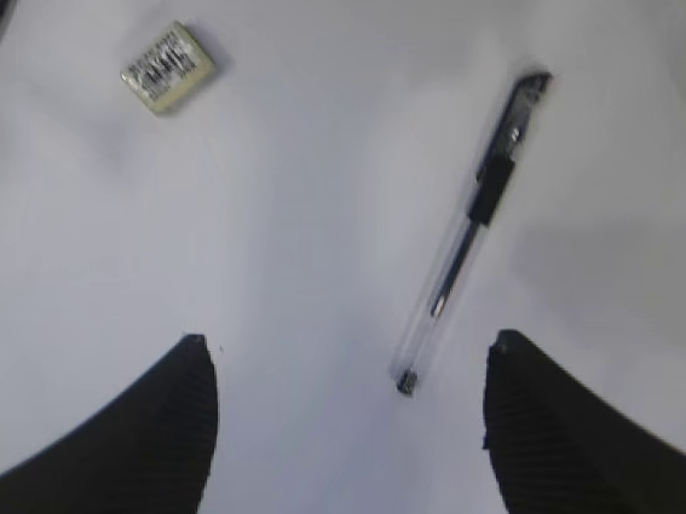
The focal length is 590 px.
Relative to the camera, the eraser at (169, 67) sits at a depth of 24 cm.
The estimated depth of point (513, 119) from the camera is 25 cm.
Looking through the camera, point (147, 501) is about 8 cm away.
